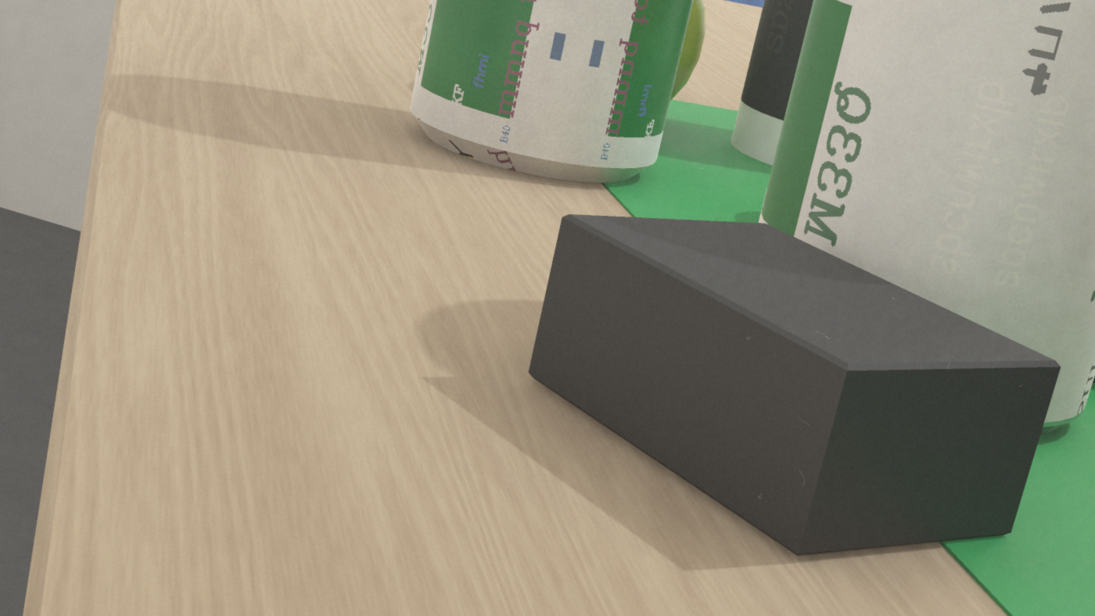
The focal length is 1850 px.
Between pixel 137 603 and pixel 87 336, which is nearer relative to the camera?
pixel 137 603

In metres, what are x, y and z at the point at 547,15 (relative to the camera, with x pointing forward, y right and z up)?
(0.490, 0.000, 0.078)

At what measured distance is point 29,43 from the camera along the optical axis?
11.346ft

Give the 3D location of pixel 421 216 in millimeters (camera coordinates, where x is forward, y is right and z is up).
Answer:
(439, -30, 22)

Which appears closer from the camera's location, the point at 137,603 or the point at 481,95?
the point at 137,603

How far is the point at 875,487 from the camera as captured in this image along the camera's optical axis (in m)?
0.284

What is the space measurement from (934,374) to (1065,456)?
0.089 m

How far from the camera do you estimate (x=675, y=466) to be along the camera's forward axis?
0.303 meters

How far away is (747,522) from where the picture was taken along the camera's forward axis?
0.292 meters

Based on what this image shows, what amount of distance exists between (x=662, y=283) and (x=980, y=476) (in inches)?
2.37

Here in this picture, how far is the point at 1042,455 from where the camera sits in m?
0.356

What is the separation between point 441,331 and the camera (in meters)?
0.355

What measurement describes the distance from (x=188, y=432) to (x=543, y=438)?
0.201 feet

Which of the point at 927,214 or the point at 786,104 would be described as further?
the point at 786,104

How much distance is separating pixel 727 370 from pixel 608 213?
7.68 inches

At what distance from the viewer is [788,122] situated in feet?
1.221

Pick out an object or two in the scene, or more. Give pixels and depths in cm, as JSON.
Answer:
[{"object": "box", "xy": [791, 382], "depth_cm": 28.1}]

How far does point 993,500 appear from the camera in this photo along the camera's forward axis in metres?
0.302
